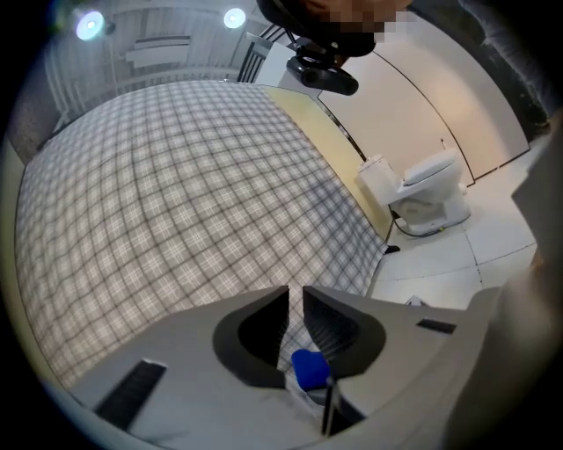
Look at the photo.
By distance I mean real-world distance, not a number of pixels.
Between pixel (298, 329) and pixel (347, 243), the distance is 16.6in.
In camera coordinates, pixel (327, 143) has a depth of 31.9in.
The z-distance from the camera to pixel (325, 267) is 19.9in.
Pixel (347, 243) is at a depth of 23.4in.
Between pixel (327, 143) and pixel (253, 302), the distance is 39.5in.
